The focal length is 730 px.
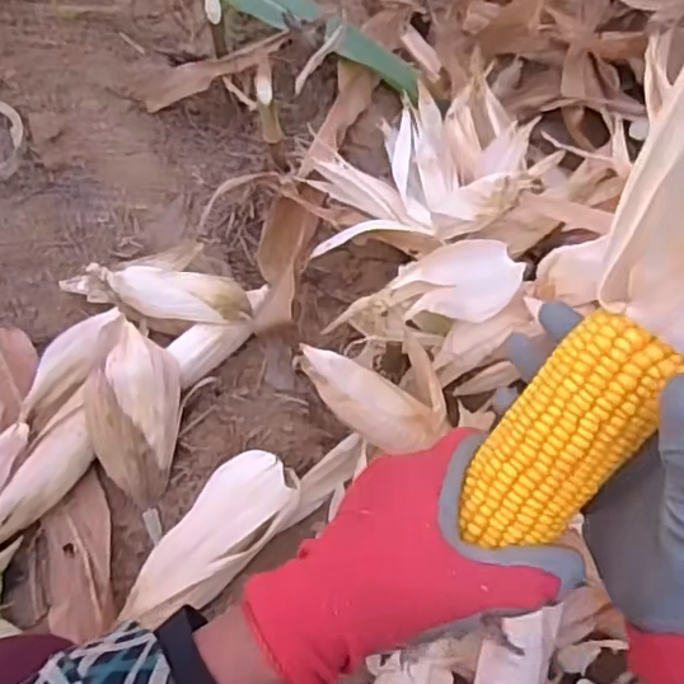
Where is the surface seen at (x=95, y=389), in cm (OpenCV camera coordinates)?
(-26.9, 5.2, 80.0)

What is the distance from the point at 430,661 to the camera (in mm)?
694

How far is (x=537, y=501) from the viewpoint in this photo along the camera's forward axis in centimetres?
30.3

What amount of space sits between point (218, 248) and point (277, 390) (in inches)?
8.89

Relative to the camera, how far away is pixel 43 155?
3.374ft

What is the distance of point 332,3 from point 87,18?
397 mm

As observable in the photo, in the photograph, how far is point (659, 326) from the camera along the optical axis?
0.928ft

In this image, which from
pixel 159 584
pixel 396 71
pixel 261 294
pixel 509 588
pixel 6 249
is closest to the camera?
pixel 509 588

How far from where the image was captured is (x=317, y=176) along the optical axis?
973 millimetres

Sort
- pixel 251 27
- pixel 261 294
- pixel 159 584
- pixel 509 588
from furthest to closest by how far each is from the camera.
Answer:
pixel 251 27 > pixel 261 294 > pixel 159 584 > pixel 509 588

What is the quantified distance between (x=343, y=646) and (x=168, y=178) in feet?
2.852

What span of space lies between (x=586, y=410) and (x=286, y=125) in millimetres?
919

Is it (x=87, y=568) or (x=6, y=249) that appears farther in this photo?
(x=6, y=249)

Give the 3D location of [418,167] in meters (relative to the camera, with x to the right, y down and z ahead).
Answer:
(0.099, -0.225, 0.944)

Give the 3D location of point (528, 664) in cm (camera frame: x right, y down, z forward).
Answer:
(16.3, 28.2, 64.0)

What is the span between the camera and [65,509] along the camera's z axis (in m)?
0.822

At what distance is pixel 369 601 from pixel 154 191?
84.0cm

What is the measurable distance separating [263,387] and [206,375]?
0.073 meters

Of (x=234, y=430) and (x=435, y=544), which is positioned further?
(x=234, y=430)

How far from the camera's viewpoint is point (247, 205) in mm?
1032

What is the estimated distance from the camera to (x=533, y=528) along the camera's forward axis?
306 mm

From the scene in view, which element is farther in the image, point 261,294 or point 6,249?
point 6,249

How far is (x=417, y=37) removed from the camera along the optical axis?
45.09 inches
